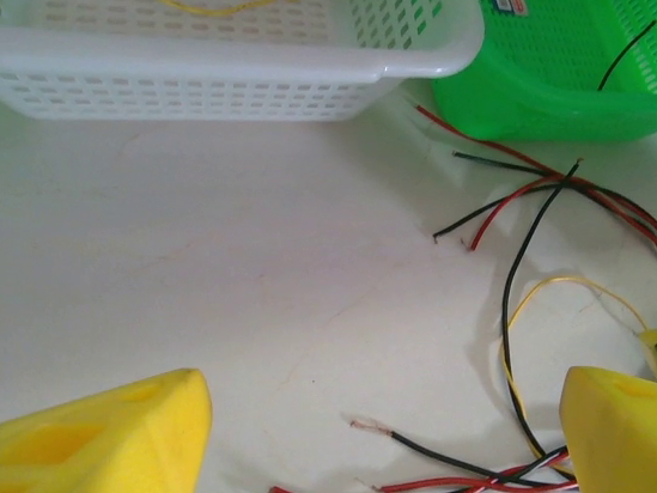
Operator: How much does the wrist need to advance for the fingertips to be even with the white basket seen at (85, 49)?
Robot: 10 centimeters.
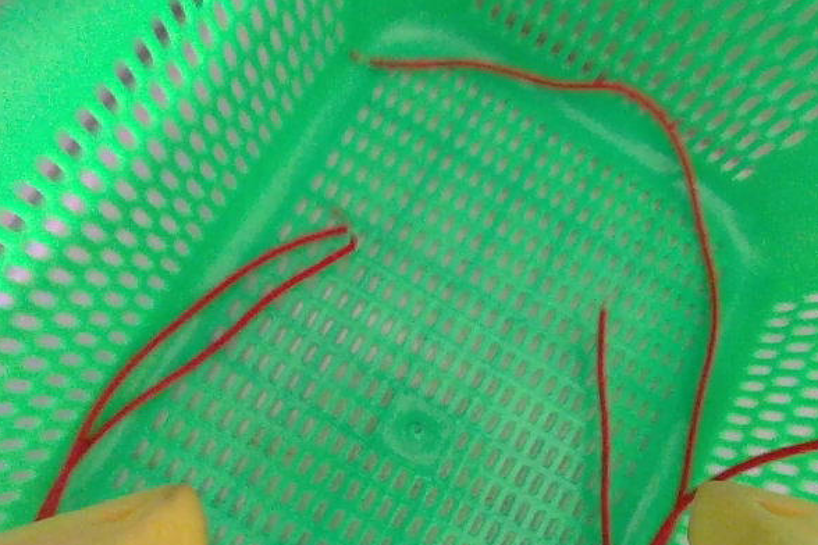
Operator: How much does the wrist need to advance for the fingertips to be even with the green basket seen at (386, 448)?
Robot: 9 centimeters.
